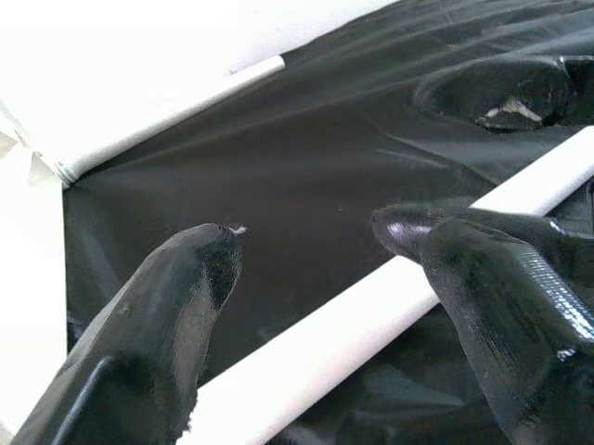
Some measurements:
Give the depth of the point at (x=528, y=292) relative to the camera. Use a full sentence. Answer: The point at (x=528, y=292) has a depth from the camera of 6.1 cm.
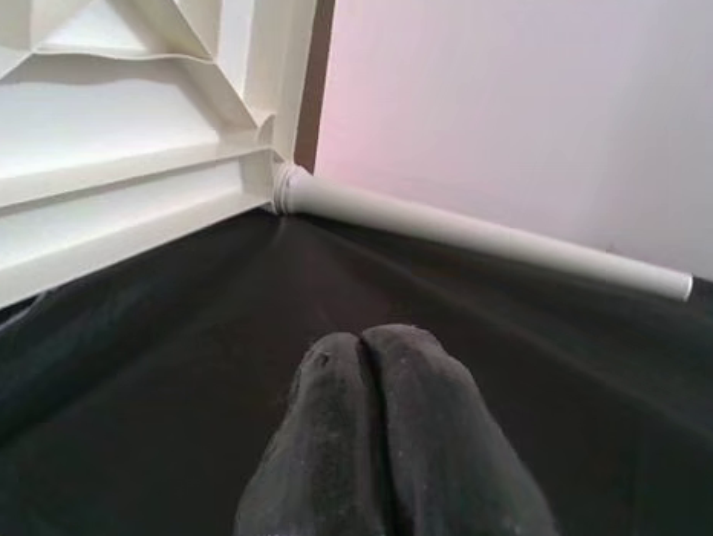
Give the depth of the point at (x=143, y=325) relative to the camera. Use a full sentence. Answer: The point at (x=143, y=325) has a depth from the camera of 34.7 cm.
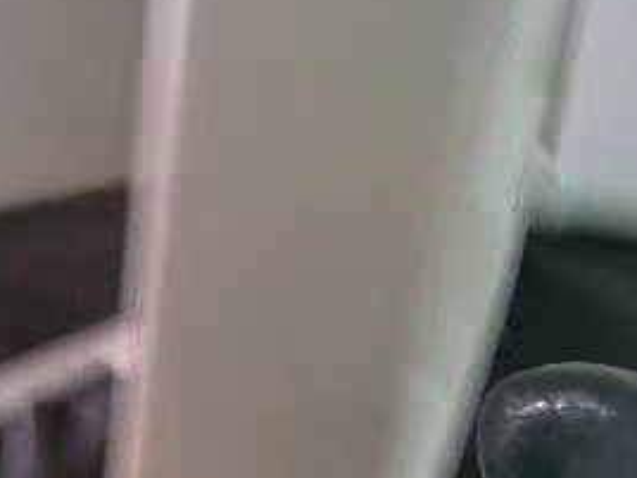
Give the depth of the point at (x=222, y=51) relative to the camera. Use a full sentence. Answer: The point at (x=222, y=51) has a depth from the camera of 10.3 cm.
